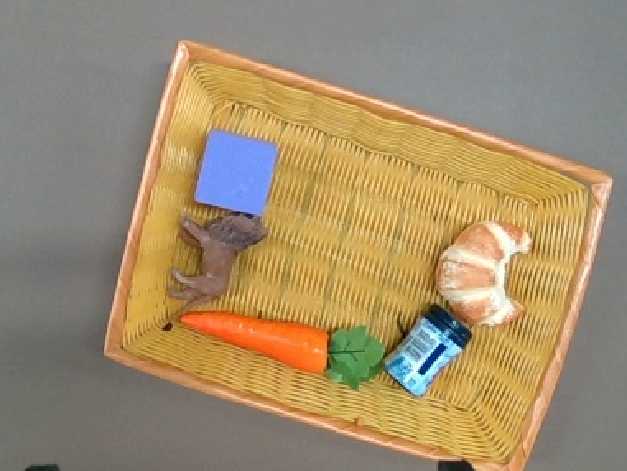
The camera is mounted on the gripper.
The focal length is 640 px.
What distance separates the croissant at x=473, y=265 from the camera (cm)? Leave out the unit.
56
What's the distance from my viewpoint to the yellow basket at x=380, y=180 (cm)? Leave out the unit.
59
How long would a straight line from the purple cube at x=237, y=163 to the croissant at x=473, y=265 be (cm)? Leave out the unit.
22
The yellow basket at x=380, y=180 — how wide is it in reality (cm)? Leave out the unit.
39
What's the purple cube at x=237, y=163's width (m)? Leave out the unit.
0.06
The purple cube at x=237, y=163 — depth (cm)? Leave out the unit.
53
